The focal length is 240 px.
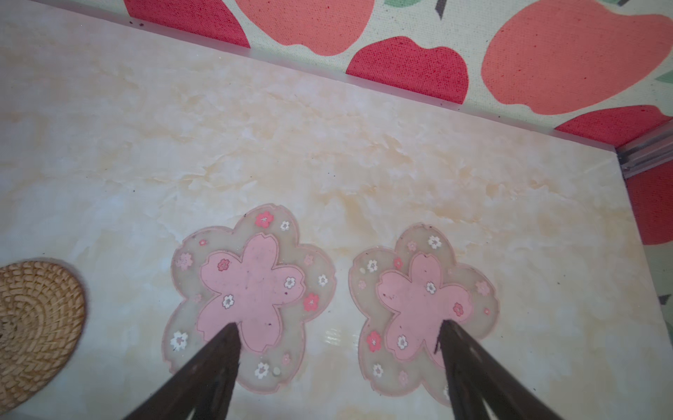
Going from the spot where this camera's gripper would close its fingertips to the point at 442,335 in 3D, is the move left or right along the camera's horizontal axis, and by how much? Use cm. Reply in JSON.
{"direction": "right", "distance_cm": 4.2}

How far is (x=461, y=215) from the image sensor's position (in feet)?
0.90

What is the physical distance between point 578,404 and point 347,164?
1.019ft

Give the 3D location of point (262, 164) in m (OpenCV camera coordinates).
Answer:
(-0.088, -0.039, 0.270)

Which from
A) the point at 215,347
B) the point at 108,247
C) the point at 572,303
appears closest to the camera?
the point at 215,347

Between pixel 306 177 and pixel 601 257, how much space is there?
0.35 meters

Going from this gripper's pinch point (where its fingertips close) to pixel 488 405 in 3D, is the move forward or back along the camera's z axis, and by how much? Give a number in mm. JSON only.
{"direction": "back", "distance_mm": 28}

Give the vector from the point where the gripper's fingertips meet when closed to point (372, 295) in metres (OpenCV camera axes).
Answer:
(0.034, 0.037, 0.138)

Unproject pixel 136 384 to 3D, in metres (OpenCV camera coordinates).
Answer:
(-0.162, 0.137, 0.188)

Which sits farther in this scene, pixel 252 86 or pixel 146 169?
pixel 252 86

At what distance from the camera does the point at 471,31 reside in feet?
0.93

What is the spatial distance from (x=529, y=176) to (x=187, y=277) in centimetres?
40.9

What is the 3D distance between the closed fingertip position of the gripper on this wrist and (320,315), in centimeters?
13.8

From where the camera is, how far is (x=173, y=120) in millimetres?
277

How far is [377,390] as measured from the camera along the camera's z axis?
0.20 meters

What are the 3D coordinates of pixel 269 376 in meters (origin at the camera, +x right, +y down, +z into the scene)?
(-0.060, 0.140, 0.200)

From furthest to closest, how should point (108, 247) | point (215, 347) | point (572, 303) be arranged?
point (572, 303) → point (108, 247) → point (215, 347)

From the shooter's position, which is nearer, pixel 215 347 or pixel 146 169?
pixel 215 347

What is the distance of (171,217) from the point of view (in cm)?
23.8

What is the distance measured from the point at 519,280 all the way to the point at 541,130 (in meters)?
0.24

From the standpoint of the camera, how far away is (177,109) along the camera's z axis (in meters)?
0.28

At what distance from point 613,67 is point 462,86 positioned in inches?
6.47

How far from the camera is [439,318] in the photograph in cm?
23.1

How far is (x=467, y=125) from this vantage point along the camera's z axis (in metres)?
0.33

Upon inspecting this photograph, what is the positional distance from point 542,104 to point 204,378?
1.533 ft

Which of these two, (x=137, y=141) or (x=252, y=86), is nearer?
(x=137, y=141)

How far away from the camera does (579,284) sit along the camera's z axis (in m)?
0.26
